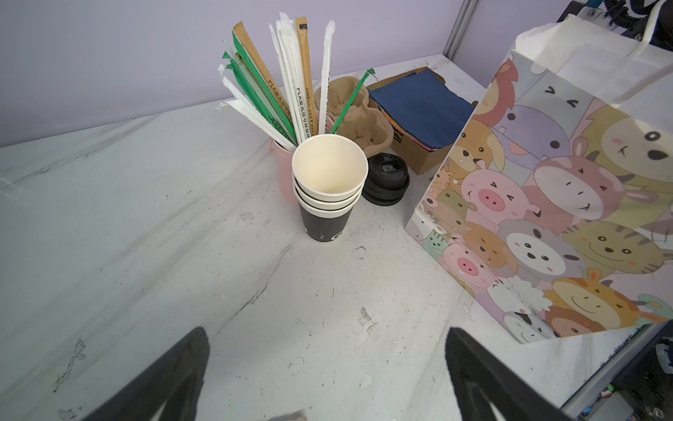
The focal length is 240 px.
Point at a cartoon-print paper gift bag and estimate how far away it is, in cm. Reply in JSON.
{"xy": [543, 216], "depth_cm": 21.6}
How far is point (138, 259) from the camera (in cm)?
34.0
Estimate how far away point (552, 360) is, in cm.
31.0
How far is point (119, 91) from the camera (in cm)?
47.3
